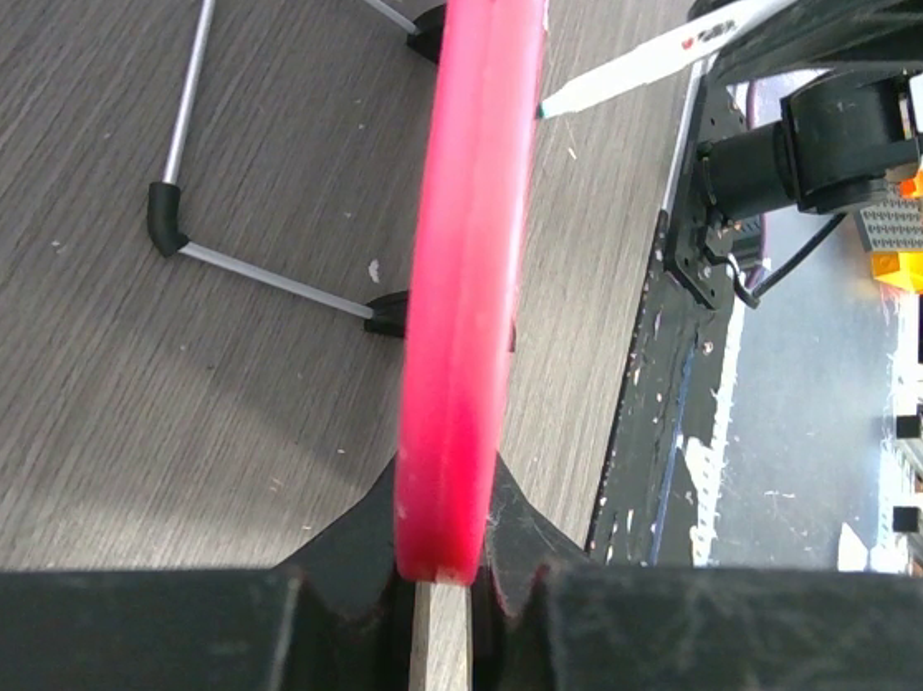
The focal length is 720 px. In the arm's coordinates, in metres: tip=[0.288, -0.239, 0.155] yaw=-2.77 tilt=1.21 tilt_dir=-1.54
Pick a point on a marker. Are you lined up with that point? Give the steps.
Marker: pixel (697, 40)
Going straight down, the gripper lands at: (183, 484)
Error right in the image ≈ 0.062 m
Error up in the image ≈ 0.113 m
Image right, in the arm's axes = (cos(yaw), sin(yaw)) = (cos(-2.77), sin(-2.77)) = (-0.932, -0.363)
Image up, in the arm's axes = (-sin(yaw), cos(yaw)) = (0.363, -0.932)
Move = error right × image right + error up × image up = 0.062 × (-0.932, -0.363) + 0.113 × (0.363, -0.932) = (-0.017, -0.128) m
New position = tip + move = (0.288, -0.239) + (-0.017, -0.128) = (0.271, -0.367) m
Length of the move = √((-0.017)² + (-0.128)²) = 0.129 m
Lined up (within 0.02 m)? 0.129 ≥ 0.02, so no
